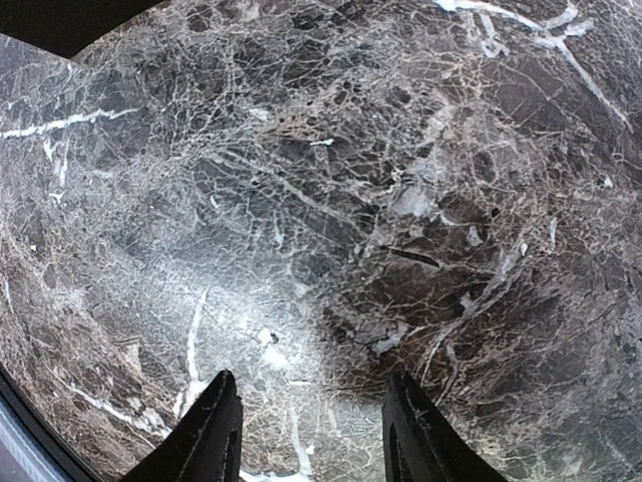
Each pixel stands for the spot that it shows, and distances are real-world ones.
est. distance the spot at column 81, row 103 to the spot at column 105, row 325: 13.0 cm
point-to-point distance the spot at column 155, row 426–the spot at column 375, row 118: 18.1 cm
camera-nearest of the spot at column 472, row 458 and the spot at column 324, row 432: the spot at column 472, row 458
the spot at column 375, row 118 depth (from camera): 11.8 cm
